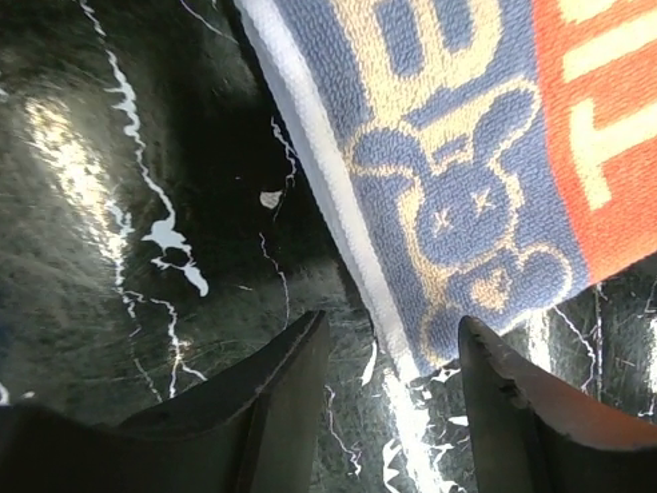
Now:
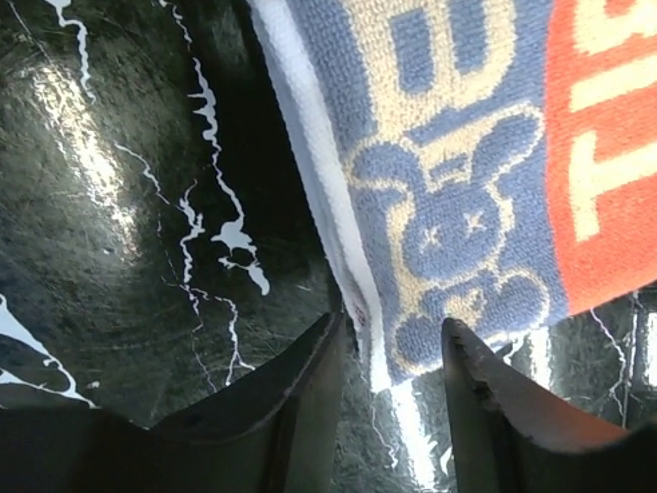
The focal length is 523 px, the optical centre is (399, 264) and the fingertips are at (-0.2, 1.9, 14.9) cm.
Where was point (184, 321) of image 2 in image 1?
[120, 325]
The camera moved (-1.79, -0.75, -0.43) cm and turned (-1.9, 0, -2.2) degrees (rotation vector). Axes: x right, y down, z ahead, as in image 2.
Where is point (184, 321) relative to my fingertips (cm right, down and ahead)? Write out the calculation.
Same point in image 1: (120, 325)
Lens distortion: small
Corrected for the turn = (120, 325) rotated by (1.9, 0, 2.2) degrees = (119, 297)
Shift in x = 119 - 184 = -65 px
Pixels from centre = 119 - 399 = -280 px
Depth = (focal length × move right - pixels from centre × move ahead) / shift = (523 × (-1.79) - (-280) × (-0.43)) / (-65) = (-936.17 - 120.4) / (-65) = -1056.57 / (-65) = 16.3 cm
Right of the camera = (x - centre x) × depth / focal length = (184 - 399) × 16.3 / 523 = -6.7 cm
Down from the camera = (y - centre y) × depth / focal length = (321 - 264) × 16.3 / 523 = 1.8 cm
From the fingertips = (right, down, depth) - fingertips = (-6.7, 1.8, 16.3) - (-0.2, 1.9, 14.9) = (-6.5, -0.1, 1.4) cm
Is that point where the fingertips would close? no
